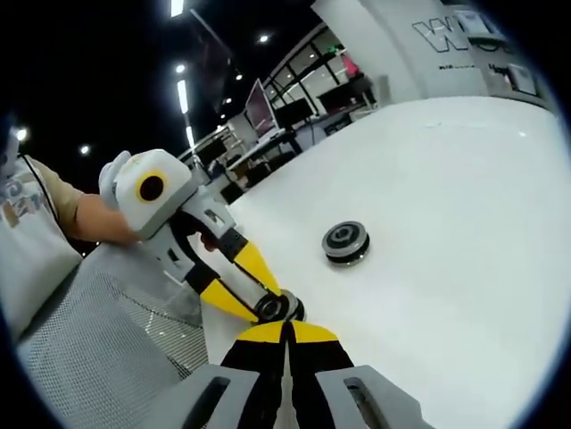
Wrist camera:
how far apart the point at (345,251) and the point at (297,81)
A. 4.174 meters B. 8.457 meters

A.

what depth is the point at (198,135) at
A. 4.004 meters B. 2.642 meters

A.

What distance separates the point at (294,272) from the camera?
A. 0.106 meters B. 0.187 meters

B.

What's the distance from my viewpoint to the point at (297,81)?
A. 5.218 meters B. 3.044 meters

B.

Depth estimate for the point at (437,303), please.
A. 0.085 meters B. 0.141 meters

A.

